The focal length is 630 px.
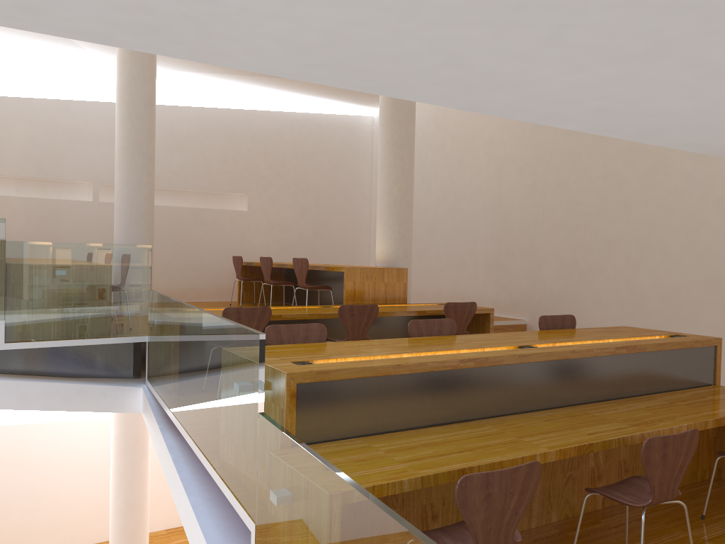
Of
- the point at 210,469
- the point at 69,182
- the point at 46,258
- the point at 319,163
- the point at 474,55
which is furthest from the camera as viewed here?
the point at 319,163

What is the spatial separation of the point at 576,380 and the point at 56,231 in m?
7.16

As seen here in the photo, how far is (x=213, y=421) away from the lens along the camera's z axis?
10.5 ft

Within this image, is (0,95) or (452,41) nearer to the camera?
(452,41)

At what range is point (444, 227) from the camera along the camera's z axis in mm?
9042

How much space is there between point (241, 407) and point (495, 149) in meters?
6.25

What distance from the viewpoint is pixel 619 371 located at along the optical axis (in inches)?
145

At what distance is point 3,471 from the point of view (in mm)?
8051

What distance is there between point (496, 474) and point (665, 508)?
2085 mm

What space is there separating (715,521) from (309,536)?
8.50 feet

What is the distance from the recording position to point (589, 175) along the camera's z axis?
6.87 metres

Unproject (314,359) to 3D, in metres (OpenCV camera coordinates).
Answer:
(-0.23, 0.41, 2.93)

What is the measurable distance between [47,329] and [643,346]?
4.30 meters

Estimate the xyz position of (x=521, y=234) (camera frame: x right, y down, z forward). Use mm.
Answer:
(1959, -467, 7738)

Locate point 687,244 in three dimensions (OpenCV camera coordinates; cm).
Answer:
(306, -26, 590)

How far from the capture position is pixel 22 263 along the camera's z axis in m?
4.79

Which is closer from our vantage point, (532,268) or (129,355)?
(129,355)

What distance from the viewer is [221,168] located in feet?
30.8

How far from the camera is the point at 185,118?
9.08 meters

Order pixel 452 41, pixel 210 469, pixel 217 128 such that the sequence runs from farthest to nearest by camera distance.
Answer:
pixel 217 128 → pixel 210 469 → pixel 452 41

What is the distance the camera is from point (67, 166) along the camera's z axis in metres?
8.31

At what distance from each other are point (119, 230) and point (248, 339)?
16.1 ft
